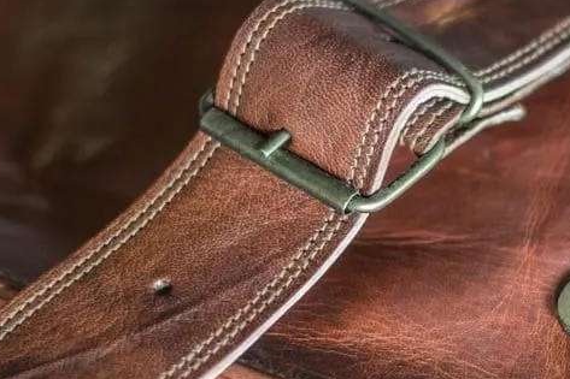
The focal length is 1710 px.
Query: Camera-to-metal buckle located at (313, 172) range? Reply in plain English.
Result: I'd say 0.362 m.
